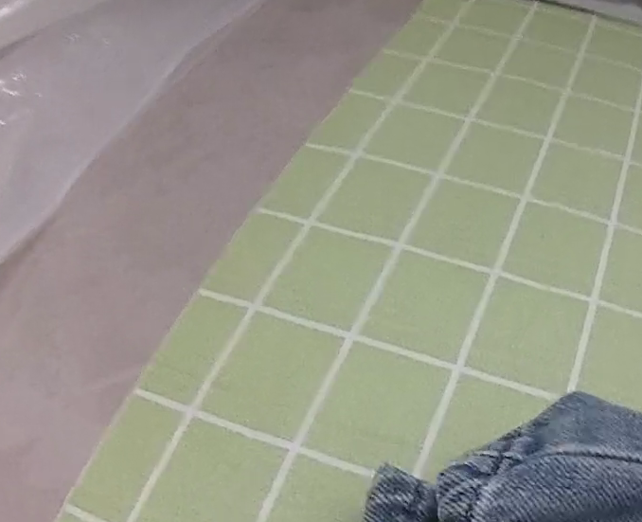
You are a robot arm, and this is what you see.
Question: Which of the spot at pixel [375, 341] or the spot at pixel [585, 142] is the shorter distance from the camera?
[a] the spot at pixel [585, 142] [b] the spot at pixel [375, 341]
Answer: b

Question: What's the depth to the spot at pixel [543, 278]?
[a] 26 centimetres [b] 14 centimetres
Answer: a

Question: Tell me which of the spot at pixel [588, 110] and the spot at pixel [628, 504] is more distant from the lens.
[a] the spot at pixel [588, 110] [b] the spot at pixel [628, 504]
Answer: a

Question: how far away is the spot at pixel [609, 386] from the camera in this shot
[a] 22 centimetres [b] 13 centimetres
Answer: a

